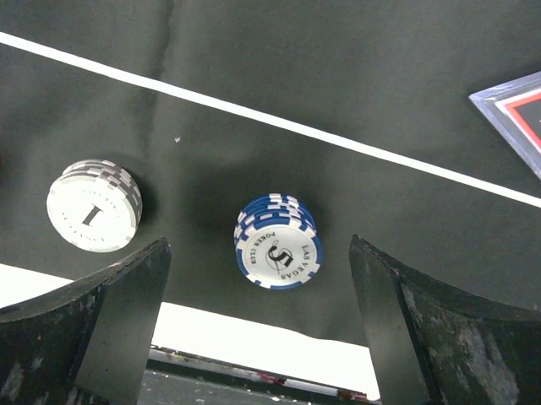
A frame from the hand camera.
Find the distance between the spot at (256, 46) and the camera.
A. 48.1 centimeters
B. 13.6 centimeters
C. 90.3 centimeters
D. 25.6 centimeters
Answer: B. 13.6 centimeters
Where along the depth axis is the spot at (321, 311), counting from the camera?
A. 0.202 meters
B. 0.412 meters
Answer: A. 0.202 meters
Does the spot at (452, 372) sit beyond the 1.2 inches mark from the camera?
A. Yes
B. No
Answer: A. Yes
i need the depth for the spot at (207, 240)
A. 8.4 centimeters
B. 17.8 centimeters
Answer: B. 17.8 centimeters
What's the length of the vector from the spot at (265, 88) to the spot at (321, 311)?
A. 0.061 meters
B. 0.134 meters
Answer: B. 0.134 meters
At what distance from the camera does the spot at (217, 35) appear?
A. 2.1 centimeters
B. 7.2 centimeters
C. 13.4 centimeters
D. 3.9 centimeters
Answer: C. 13.4 centimeters
